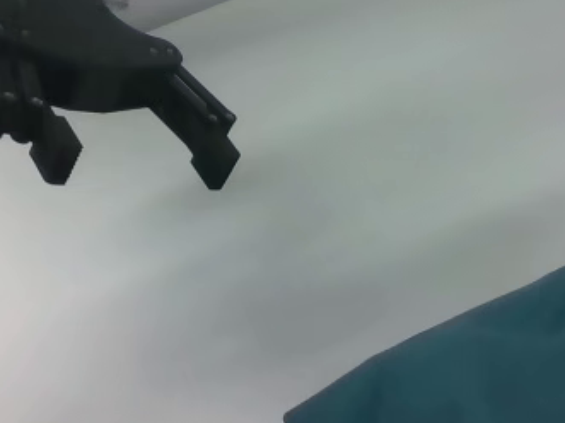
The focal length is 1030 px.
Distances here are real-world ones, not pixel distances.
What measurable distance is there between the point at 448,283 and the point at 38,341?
0.22m

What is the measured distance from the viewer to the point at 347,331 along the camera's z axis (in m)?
0.49

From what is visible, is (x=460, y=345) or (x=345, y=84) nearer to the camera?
(x=460, y=345)

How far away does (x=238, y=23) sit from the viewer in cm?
83.5

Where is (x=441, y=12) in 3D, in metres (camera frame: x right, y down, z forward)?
(0.116, -0.146, 0.749)

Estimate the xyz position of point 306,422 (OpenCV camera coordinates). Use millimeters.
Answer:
(10, 90, 449)

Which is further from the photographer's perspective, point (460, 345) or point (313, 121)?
point (313, 121)

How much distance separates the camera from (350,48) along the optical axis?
2.433 feet

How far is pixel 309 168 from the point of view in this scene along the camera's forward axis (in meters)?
0.62

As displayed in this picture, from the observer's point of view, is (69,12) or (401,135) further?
(401,135)

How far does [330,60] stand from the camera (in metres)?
0.73

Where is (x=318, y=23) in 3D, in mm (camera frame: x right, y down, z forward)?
(28, -146, 792)

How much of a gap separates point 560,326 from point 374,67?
300 millimetres

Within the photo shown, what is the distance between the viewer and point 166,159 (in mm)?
679

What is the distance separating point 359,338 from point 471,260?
0.234ft

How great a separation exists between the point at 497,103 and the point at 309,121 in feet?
0.40

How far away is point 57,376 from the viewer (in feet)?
1.73

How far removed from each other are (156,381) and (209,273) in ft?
0.26

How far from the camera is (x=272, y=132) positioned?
67.1cm

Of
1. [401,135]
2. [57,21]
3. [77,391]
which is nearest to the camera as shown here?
[57,21]

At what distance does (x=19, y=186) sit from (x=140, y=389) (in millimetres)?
250

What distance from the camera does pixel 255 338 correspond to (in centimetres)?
50.9

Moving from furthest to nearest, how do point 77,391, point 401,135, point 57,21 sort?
point 401,135 → point 77,391 → point 57,21
